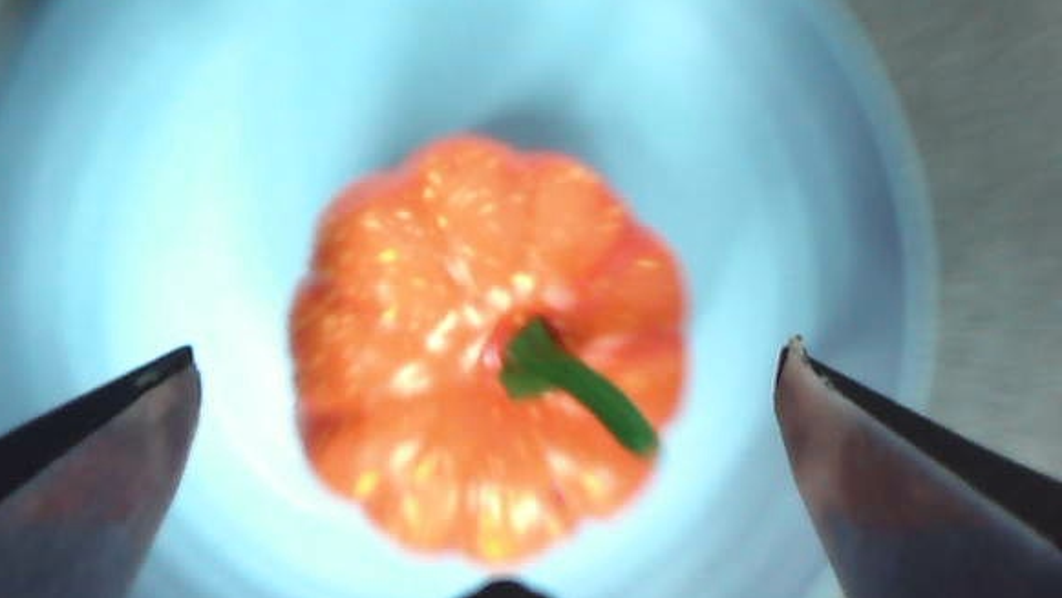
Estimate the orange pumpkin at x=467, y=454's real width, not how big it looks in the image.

2.7 in.

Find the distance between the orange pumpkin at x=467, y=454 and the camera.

5.4 in.

